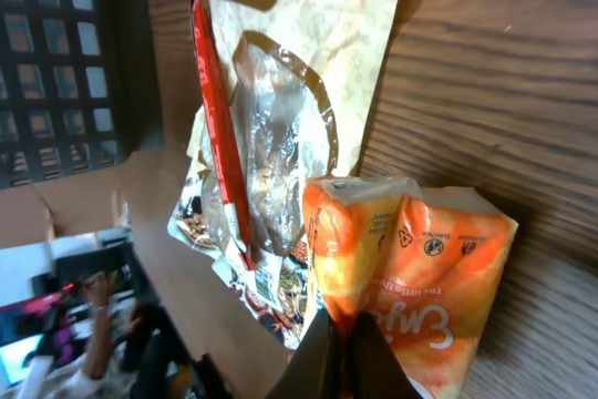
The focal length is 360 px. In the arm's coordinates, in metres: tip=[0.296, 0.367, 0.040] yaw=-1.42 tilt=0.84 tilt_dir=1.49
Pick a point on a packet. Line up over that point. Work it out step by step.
Packet: at (411, 243)
Going straight down, the gripper lands at: (452, 273)
Error right in the image ~ 0.010 m, ignoring height (the point only appears left of the landing spot because of the viewpoint)
Error up in the image ~ 0.025 m
Image right, in the arm's axes = (cos(yaw), sin(yaw)) = (cos(-1.42), sin(-1.42)) = (0.150, -0.989)
Image up, in the arm's axes = (-sin(yaw), cos(yaw)) = (0.989, 0.150)
Move = error right * image right + error up * image up = 0.010 * (0.150, -0.989) + 0.025 * (0.989, 0.150) = (0.026, -0.006) m
Target = tip + move = (0.296, 0.367) + (0.026, -0.006) = (0.322, 0.361) m
Distance to move = sqrt(0.026**2 + (-0.006)**2) = 0.027 m
Already lined up (within 0.02 m)? 0.027 >= 0.02, so no
